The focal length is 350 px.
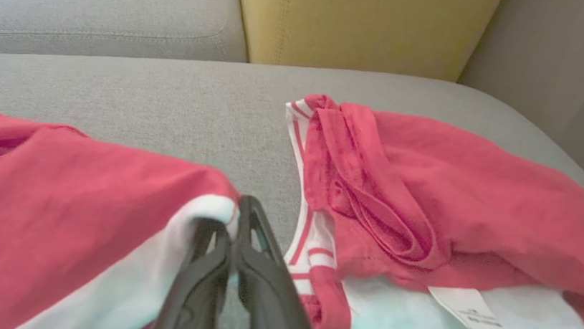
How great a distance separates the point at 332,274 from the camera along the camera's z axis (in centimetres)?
17.9

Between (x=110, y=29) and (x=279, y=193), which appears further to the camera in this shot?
(x=110, y=29)

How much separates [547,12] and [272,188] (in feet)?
1.441

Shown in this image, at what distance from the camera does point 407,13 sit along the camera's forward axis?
0.484 m

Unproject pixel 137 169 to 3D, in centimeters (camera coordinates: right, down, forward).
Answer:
(-4.5, 0.1, 9.8)

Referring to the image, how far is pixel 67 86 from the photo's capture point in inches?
11.21

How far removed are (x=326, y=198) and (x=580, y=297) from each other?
139 mm

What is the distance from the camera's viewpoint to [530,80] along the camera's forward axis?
493mm

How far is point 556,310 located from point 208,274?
0.198 meters

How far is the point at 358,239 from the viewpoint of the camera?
17.7cm

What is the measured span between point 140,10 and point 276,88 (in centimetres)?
31.4

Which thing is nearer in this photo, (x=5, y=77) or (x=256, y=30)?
(x=5, y=77)

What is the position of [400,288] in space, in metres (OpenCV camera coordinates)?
(0.053, 0.061, 0.182)

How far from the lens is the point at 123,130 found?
9.72 inches

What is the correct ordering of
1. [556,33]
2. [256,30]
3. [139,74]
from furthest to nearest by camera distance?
[256,30] > [556,33] > [139,74]

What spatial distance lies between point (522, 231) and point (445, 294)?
49 millimetres

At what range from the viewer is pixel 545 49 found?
47.4cm

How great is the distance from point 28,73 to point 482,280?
1.258ft

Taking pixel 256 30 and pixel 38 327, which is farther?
pixel 256 30

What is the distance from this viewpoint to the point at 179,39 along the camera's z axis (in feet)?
1.674

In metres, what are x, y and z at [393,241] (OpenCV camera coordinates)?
(0.051, 0.039, 0.190)

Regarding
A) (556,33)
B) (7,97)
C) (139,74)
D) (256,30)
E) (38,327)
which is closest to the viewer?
(38,327)

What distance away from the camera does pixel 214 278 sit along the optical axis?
76 millimetres
